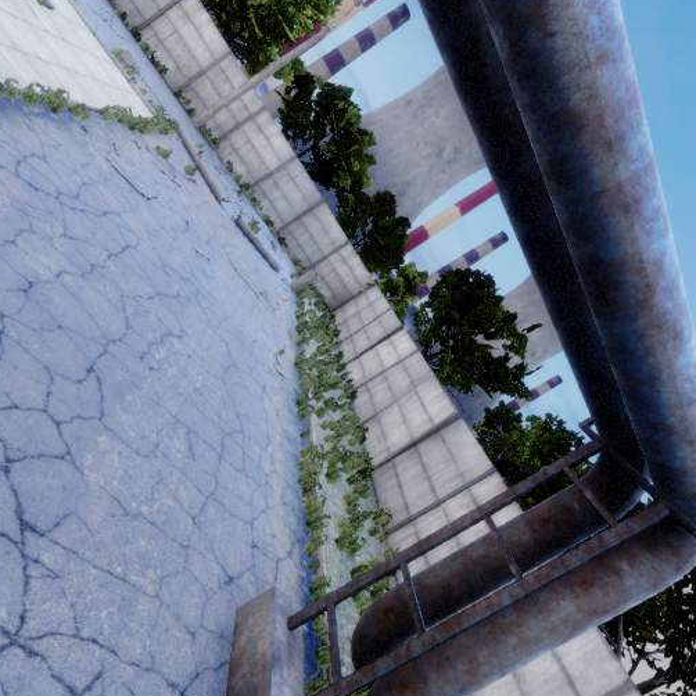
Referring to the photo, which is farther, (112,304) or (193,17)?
(193,17)

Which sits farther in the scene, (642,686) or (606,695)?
(642,686)

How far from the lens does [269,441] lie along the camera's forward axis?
940cm

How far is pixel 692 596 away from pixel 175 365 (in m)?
11.2

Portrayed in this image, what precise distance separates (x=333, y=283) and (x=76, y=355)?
82.3 feet

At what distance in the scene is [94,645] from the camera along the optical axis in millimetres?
3800

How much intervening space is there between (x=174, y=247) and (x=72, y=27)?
910 centimetres

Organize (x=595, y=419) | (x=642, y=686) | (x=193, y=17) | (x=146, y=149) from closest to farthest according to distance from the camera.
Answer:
(x=595, y=419), (x=642, y=686), (x=146, y=149), (x=193, y=17)

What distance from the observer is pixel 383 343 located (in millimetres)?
22718

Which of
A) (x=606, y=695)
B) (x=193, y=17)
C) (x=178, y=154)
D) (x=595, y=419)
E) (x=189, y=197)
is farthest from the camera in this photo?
(x=193, y=17)

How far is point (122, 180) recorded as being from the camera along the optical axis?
10.8 m

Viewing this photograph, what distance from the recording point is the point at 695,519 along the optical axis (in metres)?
3.65

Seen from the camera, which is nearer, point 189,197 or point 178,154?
point 189,197

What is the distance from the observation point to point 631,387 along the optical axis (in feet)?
10.4

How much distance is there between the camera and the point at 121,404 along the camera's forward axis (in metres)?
6.00

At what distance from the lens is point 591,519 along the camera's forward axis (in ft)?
15.3

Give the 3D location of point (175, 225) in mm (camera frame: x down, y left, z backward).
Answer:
(-3181, 4476, -12315)

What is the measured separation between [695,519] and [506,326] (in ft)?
71.8

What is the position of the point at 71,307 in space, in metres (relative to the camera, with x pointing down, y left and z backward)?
(-0.52, 3.67, -6.33)

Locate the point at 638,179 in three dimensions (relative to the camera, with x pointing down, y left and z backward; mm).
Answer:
(-931, -1619, -2388)

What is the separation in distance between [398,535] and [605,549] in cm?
925

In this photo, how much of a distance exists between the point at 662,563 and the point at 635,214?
342 cm

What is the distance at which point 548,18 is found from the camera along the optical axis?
210cm
